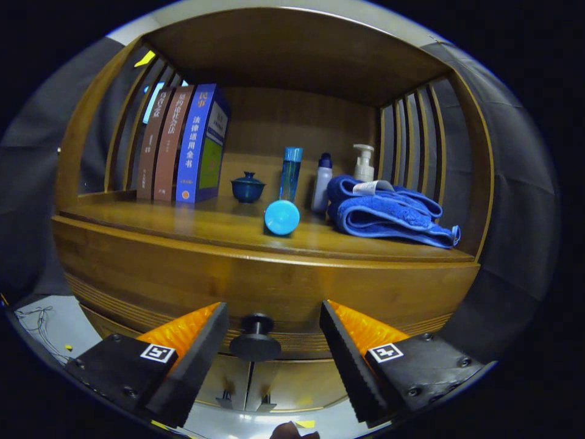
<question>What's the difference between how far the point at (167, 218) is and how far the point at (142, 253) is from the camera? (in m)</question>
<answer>Around 0.058 m.</answer>
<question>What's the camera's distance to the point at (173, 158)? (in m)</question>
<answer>Around 0.292 m.</answer>
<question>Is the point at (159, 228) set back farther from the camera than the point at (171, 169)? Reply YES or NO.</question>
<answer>NO.</answer>
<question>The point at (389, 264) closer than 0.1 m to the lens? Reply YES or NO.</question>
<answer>NO.</answer>
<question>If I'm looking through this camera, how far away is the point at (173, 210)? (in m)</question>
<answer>Around 0.228 m.</answer>
